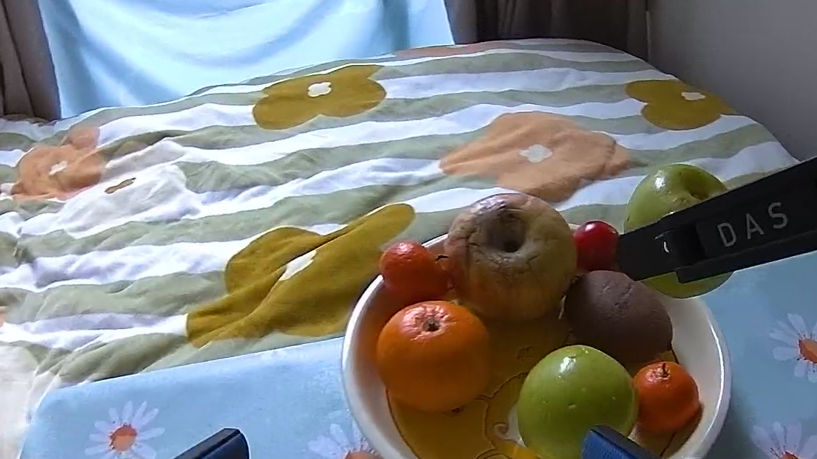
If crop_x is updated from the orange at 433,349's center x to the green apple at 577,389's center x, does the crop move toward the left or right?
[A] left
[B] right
[B] right
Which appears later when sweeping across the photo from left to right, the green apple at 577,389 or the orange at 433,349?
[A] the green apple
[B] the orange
[A] the green apple
